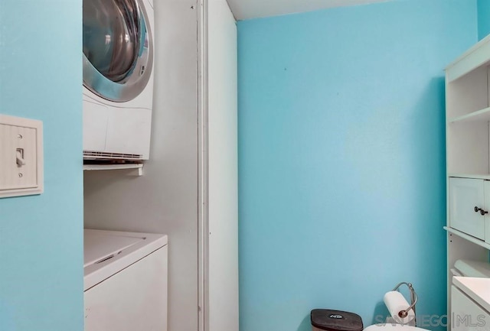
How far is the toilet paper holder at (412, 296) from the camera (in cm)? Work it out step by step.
Edges: (398, 283), (405, 317)
Actual size ≈ 18.8 cm
Size in pixels = sqrt((405 - 398)^2 + (317 - 283)^2) = 35 px
Focal length ≈ 250 px
Depth = focal length * actual size / size in pixels = 250 * 18.8 / 35 = 134.3 cm
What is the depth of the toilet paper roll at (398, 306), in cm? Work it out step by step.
Edges: (389, 291), (408, 324)
Actual size ≈ 19.6 cm
Size in pixels = sqrt((408 - 389)^2 + (324 - 291)^2) = 38 px
Depth = focal length * actual size / size in pixels = 250 * 19.6 / 38 = 128.9 cm
